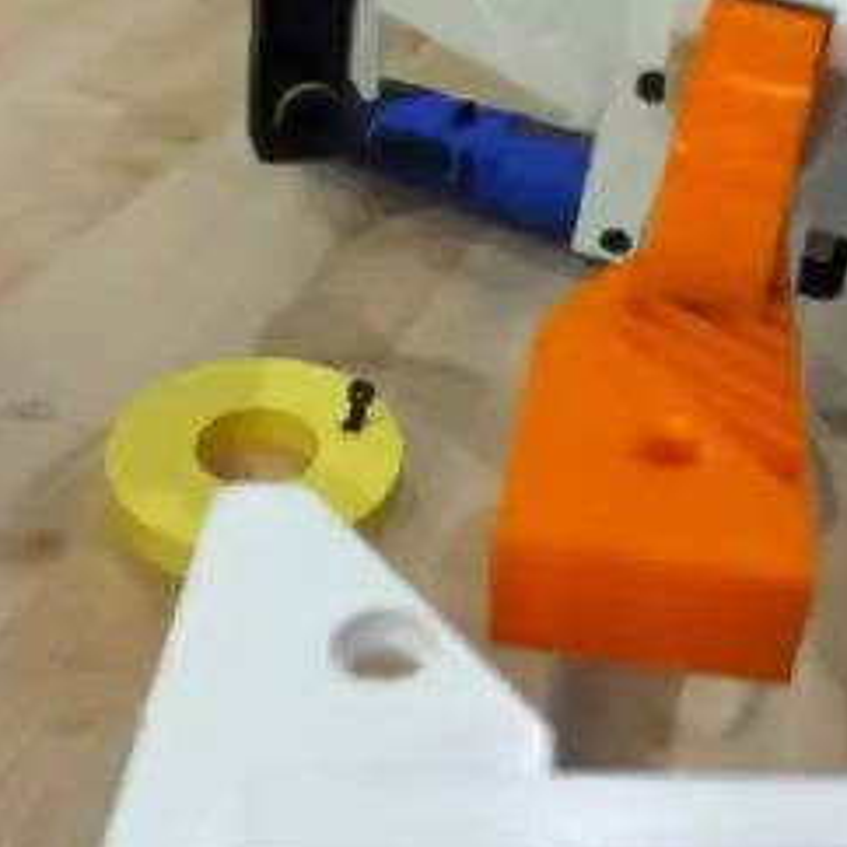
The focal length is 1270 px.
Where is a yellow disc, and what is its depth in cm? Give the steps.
Pixel: (257, 449)
Endpoints: (110, 490), (392, 418)
Apparent size = sqrt((392 - 110)**2 + (490 - 418)**2) = 291 px
Actual size ~ 8.7 cm
Depth = focal length * actual size / apparent size = 1270 * 8.7 / 291 = 38.0 cm
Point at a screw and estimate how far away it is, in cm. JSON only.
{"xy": [362, 404], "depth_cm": 39.8}
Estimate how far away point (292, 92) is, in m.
0.370
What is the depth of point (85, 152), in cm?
55.2
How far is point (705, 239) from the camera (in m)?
0.190
